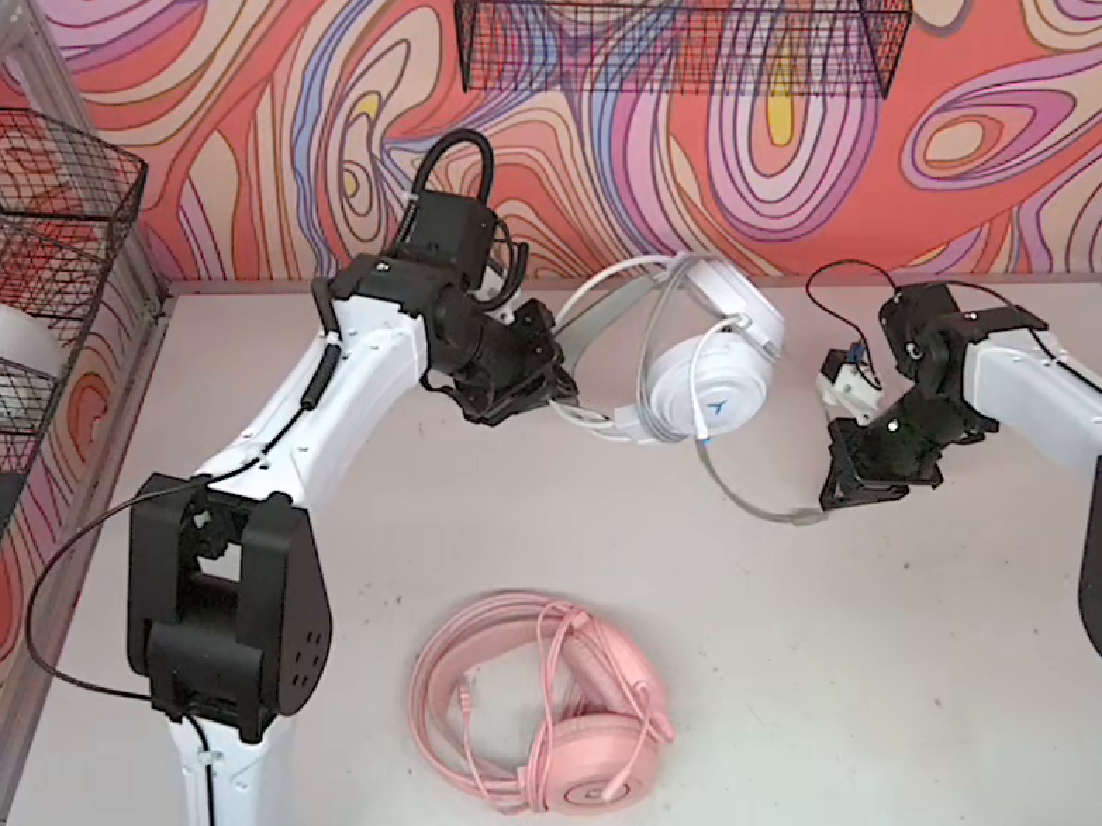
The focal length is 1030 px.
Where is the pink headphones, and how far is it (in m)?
(605, 739), 0.794 m
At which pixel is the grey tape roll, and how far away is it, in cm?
(14, 338), 75.1 cm
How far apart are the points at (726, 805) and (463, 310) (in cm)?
46.6
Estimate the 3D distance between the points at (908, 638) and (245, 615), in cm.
64.1
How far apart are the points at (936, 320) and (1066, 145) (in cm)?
50.1
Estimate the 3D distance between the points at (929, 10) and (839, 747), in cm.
71.8
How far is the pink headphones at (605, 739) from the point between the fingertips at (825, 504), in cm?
32.7
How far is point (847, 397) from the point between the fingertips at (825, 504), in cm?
10.9
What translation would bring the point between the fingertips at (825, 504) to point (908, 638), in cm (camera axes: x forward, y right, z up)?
-3.4, 6.9, -11.9
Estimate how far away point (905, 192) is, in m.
1.20
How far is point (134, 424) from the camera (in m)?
1.11
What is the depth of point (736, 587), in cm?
98.3
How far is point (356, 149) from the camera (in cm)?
114.1
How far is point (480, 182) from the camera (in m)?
0.86
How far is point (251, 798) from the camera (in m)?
0.58
